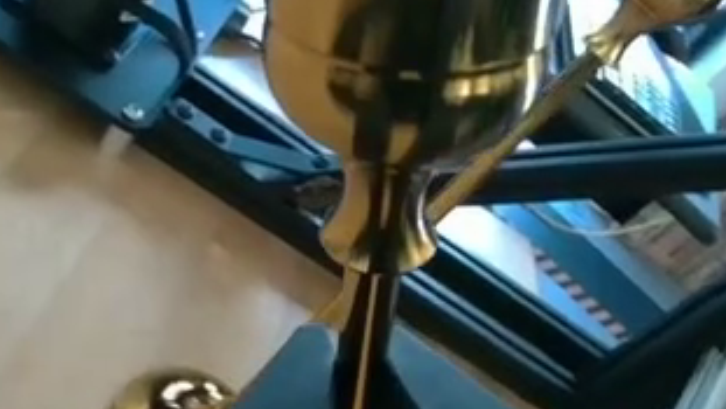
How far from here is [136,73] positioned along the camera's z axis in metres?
0.376

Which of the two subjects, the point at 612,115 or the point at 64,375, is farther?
the point at 612,115

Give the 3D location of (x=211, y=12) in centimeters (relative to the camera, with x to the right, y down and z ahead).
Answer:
(-9.7, -12.1, 47.4)

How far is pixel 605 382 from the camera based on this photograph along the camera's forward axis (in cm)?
44.4

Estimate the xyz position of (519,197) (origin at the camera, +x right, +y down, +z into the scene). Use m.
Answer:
(0.074, -0.003, 0.374)

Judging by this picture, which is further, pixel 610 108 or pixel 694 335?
pixel 610 108

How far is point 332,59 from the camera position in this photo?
7.9cm

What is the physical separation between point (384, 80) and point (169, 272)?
0.271 metres

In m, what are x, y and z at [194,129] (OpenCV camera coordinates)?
(-0.085, -0.038, 0.375)

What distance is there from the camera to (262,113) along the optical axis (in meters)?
0.440

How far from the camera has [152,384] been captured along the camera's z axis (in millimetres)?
280

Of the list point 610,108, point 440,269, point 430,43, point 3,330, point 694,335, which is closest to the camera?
point 430,43

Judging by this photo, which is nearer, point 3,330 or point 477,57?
point 477,57

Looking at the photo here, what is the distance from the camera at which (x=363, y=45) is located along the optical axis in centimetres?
7.8

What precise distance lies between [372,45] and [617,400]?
40.8 cm

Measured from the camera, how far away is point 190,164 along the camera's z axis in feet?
1.260

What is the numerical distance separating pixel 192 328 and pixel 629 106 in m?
0.525

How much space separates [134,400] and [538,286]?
0.321 meters

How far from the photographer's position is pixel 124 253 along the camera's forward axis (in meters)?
0.322

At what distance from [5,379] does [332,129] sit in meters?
0.212

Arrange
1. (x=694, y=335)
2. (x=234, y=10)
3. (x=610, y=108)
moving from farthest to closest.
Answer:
(x=610, y=108) → (x=234, y=10) → (x=694, y=335)

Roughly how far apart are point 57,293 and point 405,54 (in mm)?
246

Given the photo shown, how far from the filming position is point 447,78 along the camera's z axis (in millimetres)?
80
